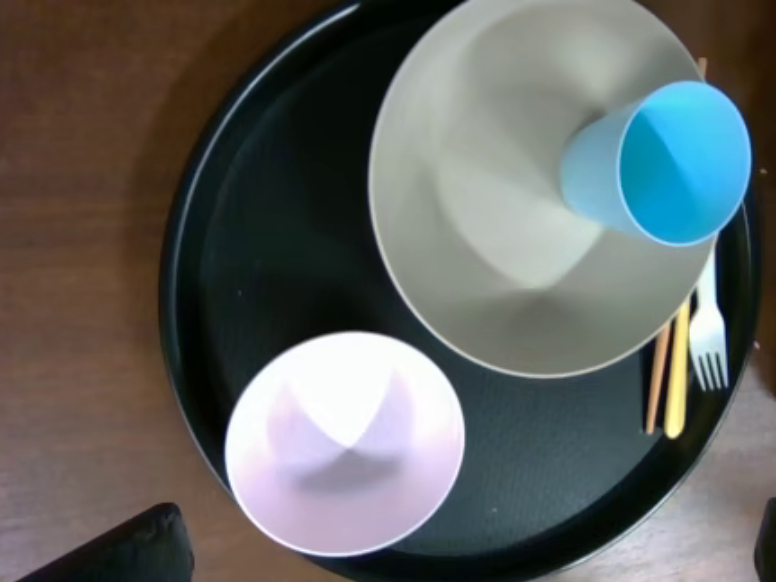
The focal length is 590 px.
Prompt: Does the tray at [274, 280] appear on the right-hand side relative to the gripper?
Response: No

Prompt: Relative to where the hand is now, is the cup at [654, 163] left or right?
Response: right

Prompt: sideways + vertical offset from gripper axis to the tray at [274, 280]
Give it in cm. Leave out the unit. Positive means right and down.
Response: [-11.1, 4.6]

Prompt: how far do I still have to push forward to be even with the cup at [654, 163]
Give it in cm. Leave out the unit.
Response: 27.1

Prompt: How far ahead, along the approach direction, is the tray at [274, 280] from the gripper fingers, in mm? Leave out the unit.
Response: 228

